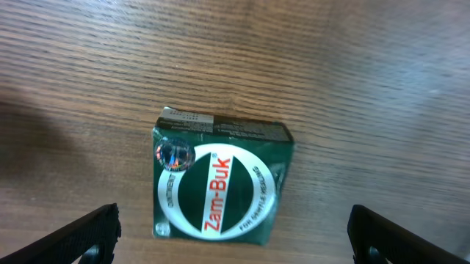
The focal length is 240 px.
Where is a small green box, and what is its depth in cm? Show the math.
Location: (222, 155)
Endpoints: (154, 171), (280, 188)
Size in the image = √((280 − 154)² + (188 − 171)²) = 127 px
Physical size ≈ 5.9 cm
Distance from the camera = focal length × physical size / size in the image = 240 × 5.9 / 127 = 11.1 cm
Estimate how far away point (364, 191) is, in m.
0.150
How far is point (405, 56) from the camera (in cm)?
11.4
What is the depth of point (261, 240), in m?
0.128
